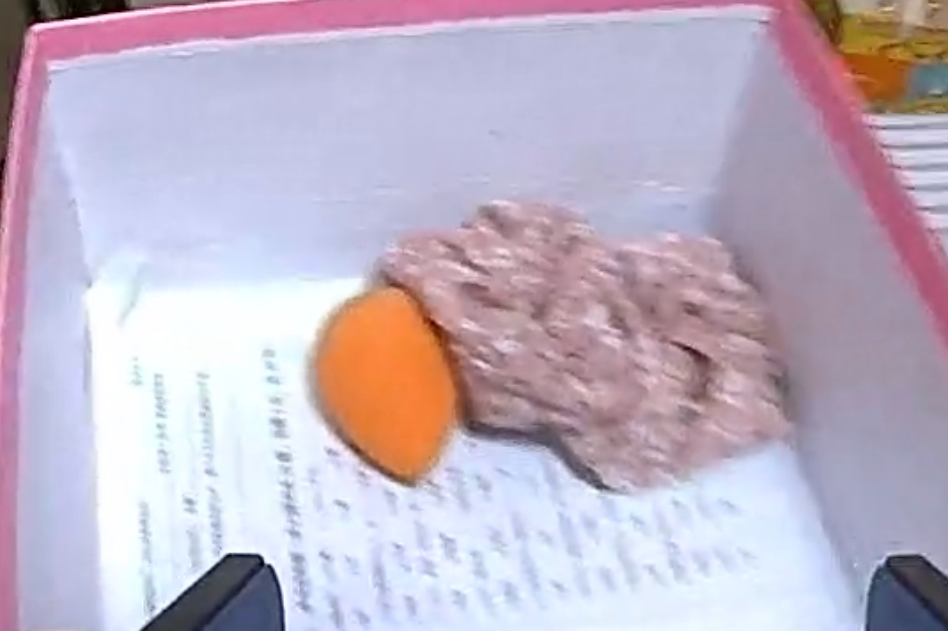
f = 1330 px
Real dimensions only: which is smaller, the orange sponge or the crumpled pink floral cloth at (598, 334)? The orange sponge.
Which way across the photo must the crumpled pink floral cloth at (598, 334) be dragged so that it reaches the pink box at (408, 0)? Answer right or left. Left.
To place the crumpled pink floral cloth at (598, 334) at the orange sponge, which direction across the image would it travel, left or right? Left.
